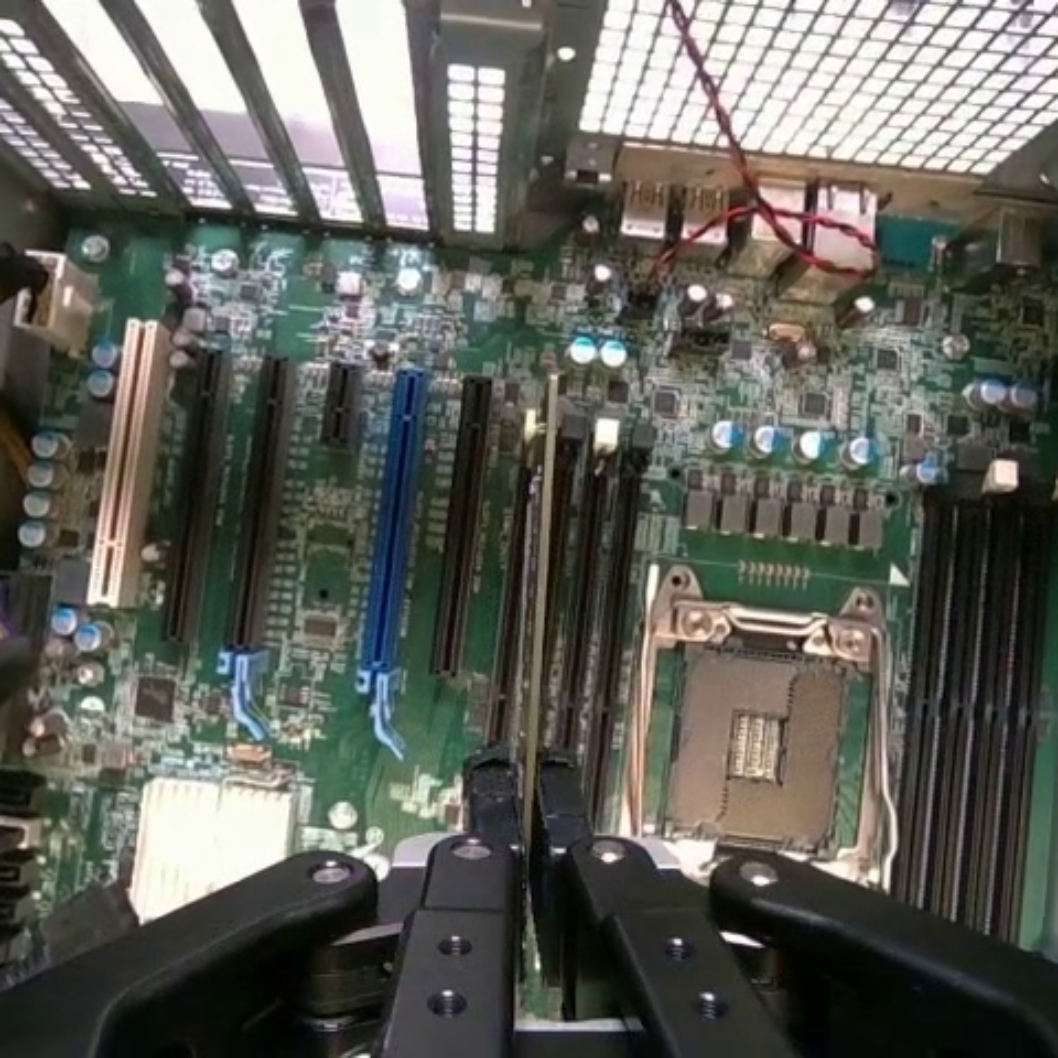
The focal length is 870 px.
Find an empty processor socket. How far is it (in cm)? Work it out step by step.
Position in the image: (752, 741)
Edges: (679, 739), (836, 758)
Size in the image = sqrt((836 - 679)^2 + (758 - 739)^2) = 158 px
Physical size: about 4.7 cm
Depth = focal length * physical size / size in the image = 870 * 4.7 / 158 = 25.9 cm
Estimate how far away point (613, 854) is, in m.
0.113
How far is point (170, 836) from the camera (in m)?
0.251
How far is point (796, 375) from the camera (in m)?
0.266
